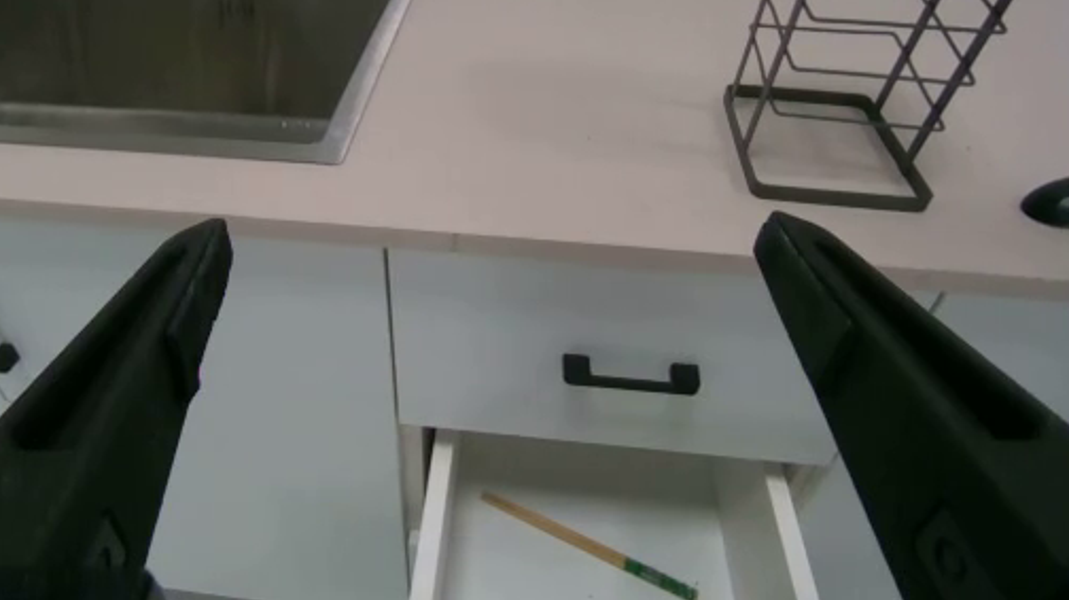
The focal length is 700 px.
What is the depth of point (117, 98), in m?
0.91
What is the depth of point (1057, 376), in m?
0.50
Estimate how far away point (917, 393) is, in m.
0.09
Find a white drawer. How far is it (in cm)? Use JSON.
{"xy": [694, 514], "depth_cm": 73.8}
